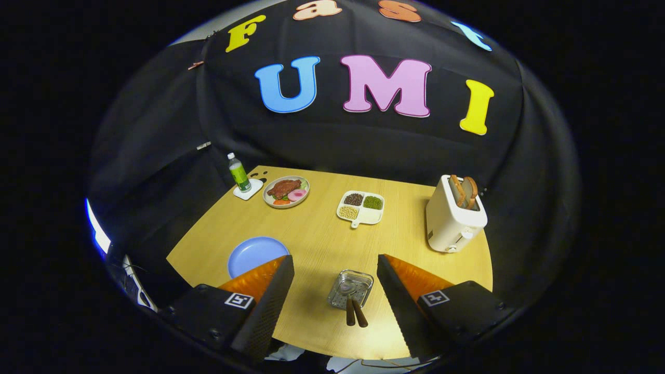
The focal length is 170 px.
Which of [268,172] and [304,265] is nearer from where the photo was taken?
[304,265]

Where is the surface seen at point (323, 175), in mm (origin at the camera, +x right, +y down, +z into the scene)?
(-66, -107, 837)

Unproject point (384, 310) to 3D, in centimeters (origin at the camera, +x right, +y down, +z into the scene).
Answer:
(10.8, 30.8, 29.2)

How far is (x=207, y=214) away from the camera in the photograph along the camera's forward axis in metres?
0.614

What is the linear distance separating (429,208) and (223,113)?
1.210 m

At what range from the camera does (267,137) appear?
0.823 metres

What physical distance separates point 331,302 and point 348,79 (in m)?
0.822

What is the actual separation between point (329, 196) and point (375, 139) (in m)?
0.344

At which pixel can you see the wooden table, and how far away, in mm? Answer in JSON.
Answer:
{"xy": [322, 244], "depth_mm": 488}

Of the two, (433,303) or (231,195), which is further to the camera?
(231,195)

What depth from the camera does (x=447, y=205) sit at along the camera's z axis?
1.204 feet

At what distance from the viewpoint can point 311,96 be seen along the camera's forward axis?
609 mm

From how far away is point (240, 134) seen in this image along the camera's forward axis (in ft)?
2.774

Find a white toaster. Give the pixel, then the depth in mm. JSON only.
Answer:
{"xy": [454, 219], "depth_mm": 328}

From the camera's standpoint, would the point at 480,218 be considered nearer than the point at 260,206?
Yes

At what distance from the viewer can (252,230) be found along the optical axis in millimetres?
545

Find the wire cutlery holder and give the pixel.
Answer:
(351, 287)

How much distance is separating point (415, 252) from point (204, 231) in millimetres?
782

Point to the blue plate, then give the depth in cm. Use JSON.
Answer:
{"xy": [253, 253], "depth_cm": 45.1}

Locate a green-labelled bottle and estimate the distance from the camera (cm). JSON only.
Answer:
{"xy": [239, 173], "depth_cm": 67.4}

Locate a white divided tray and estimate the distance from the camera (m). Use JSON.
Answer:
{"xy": [362, 208], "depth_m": 0.594}

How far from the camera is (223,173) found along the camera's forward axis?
102.0 cm

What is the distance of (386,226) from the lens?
0.523 metres
